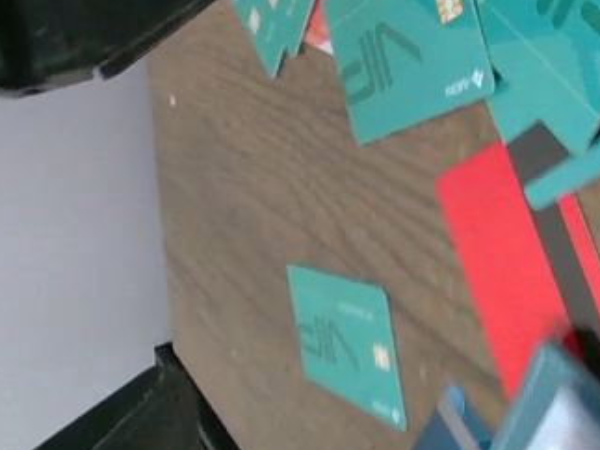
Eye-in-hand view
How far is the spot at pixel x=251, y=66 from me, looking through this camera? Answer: Around 33.1 cm.
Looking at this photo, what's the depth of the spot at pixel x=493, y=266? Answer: Around 20.3 cm.
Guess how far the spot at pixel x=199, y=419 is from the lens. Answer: Around 55.8 cm.
